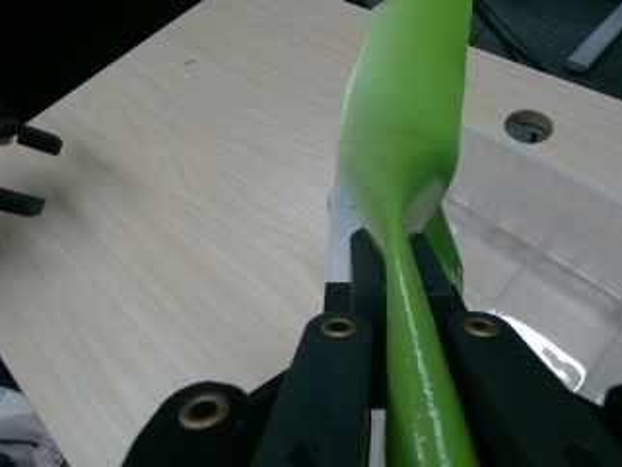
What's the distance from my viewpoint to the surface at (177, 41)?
64.3 centimetres
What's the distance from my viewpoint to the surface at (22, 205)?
41.7 centimetres
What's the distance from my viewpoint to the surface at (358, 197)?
12.4 centimetres
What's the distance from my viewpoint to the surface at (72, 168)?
54.4 centimetres
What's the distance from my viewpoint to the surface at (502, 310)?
34.0 centimetres
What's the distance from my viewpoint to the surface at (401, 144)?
11.7 centimetres
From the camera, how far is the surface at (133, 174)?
51.6 centimetres
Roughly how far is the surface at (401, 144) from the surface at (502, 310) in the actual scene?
27.6 centimetres
